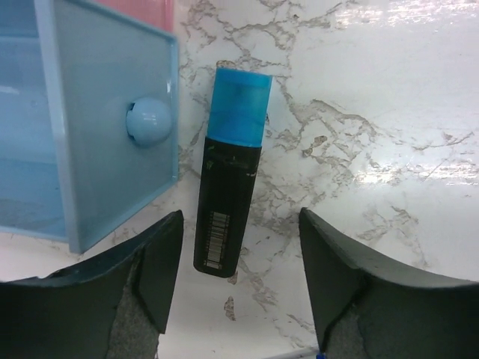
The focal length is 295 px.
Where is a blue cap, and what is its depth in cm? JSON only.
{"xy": [239, 108], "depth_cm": 13.1}
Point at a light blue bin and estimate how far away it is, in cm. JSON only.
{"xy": [98, 141], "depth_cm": 9.4}
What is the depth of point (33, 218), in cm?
10.6
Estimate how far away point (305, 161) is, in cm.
14.6
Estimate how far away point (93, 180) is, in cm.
9.3
